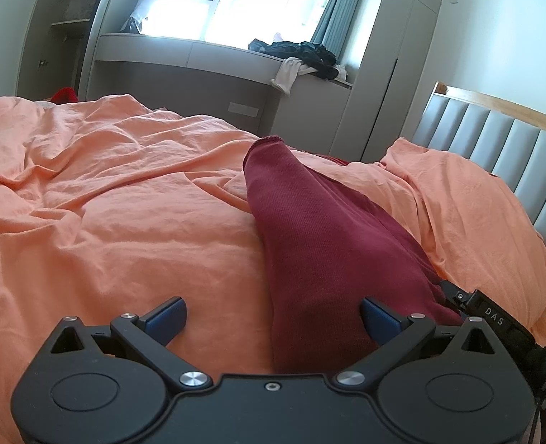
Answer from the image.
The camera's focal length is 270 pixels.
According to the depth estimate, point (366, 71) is 5 feet from the camera.
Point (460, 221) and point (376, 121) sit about 5 feet from each other.
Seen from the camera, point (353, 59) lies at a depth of 6 feet.
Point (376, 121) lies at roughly 6 feet from the camera.
